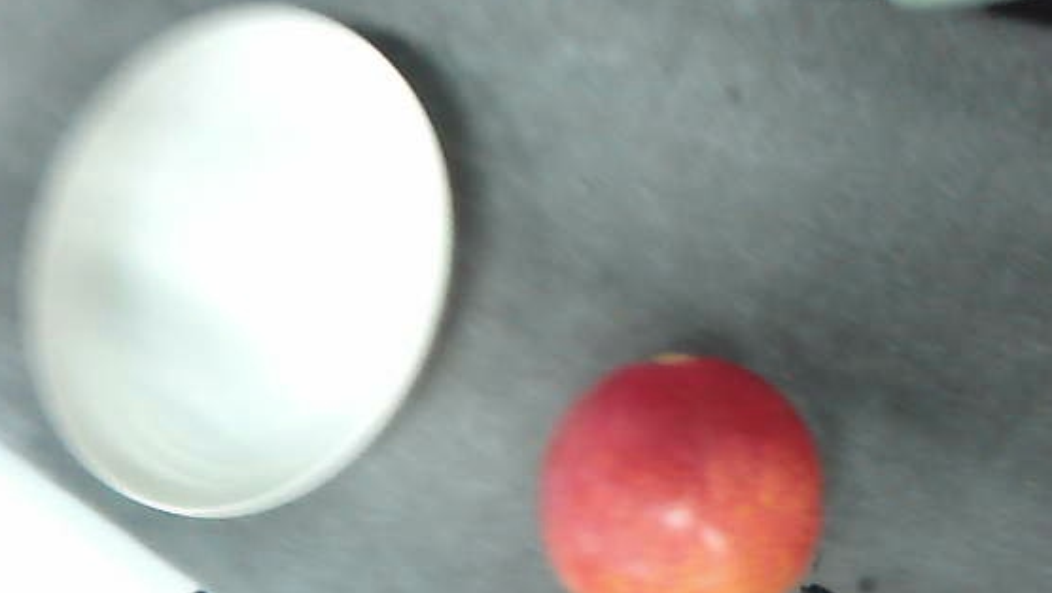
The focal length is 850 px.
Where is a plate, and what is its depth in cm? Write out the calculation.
Position in the image: (237, 252)
Opposite edges: (147, 504), (328, 19)
Size in the image = sqrt((328 - 147)^2 + (504 - 19)^2) = 518 px
Actual size: about 20.2 cm
Depth = focal length * actual size / size in the image = 850 * 20.2 / 518 = 33.1 cm
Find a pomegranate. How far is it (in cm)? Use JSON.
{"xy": [682, 493], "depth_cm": 21.5}
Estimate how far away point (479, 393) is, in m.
0.32
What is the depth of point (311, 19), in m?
0.33
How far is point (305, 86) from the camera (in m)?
0.35
